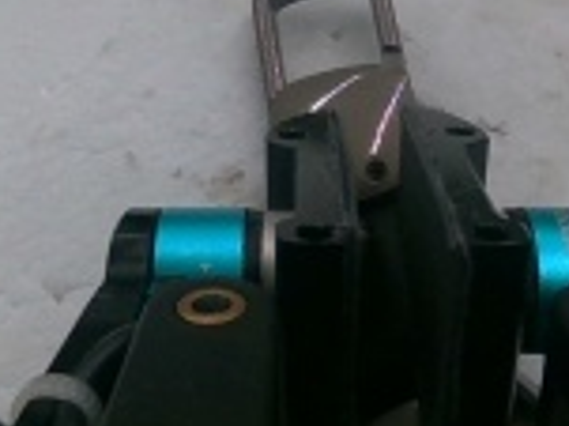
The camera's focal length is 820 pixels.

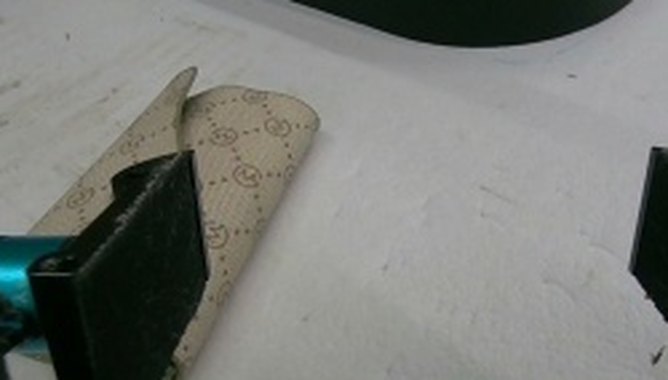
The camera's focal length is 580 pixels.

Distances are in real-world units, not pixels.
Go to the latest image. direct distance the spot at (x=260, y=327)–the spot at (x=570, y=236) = 9.4 centimeters
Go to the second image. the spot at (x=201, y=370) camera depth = 15.7 centimeters
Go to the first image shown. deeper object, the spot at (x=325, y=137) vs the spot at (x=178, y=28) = The spot at (x=178, y=28)
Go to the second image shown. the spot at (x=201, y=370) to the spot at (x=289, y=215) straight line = 5.8 centimeters
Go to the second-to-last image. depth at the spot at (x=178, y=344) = 6.6 centimeters
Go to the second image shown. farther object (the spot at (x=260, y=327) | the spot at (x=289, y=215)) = The spot at (x=289, y=215)
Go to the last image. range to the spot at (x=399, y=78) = 23.7 centimeters
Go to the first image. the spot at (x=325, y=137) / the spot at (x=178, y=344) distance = 3.9 centimeters
